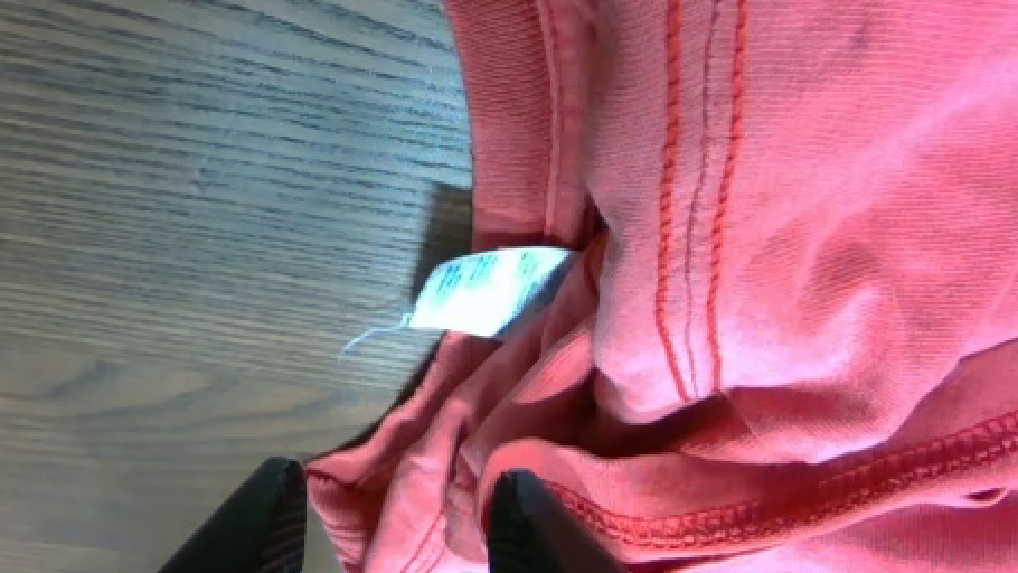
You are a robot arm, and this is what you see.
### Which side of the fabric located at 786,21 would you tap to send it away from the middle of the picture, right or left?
left

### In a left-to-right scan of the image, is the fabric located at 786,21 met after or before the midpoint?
after

